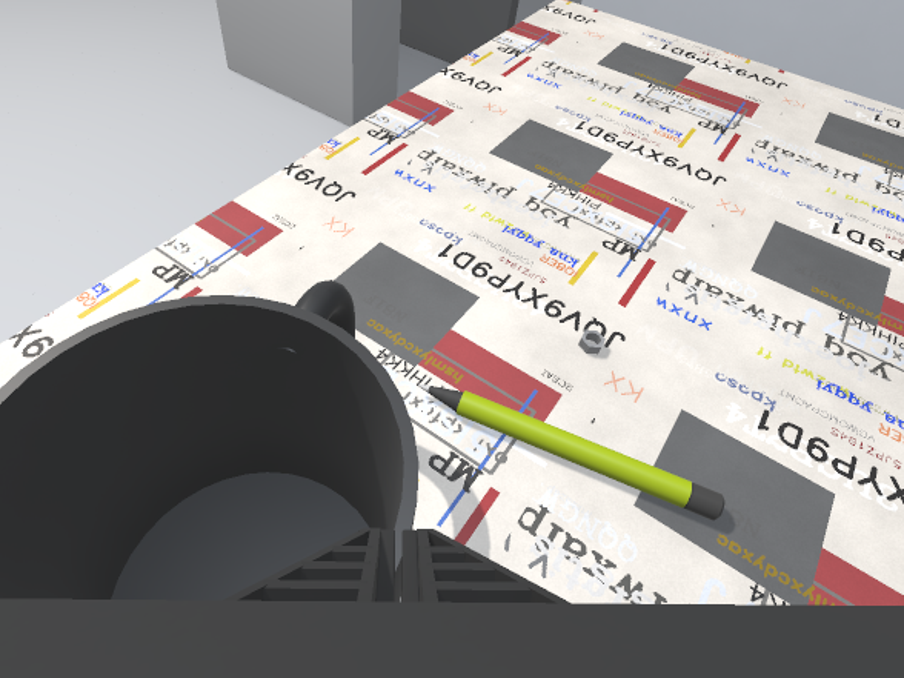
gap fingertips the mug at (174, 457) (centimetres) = 11.4
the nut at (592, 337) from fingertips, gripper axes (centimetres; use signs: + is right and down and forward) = [+8.6, -0.1, +17.1]
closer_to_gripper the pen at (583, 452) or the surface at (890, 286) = pen at (583, 452)
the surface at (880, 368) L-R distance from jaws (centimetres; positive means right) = +21.8
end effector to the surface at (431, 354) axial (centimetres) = 16.2
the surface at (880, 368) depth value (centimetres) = 26.7
